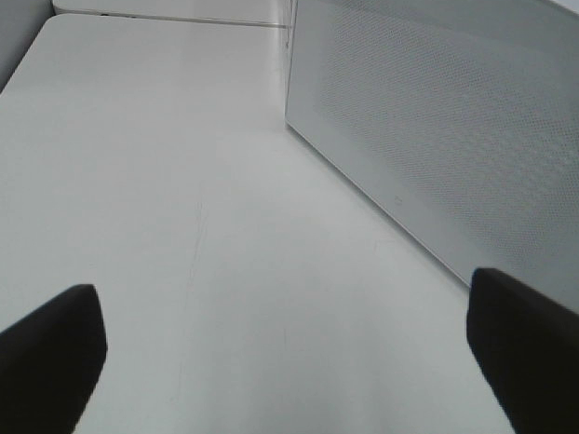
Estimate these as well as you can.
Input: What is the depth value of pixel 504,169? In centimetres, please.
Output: approximately 32.3 cm
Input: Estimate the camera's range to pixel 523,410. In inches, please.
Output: approximately 4.0 in
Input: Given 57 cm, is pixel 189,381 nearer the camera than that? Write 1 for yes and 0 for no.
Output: 1
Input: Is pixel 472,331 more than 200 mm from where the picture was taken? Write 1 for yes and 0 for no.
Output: 0
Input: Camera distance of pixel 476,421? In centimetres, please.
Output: approximately 34.5 cm
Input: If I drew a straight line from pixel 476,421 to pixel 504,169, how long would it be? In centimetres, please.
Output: approximately 18.4 cm
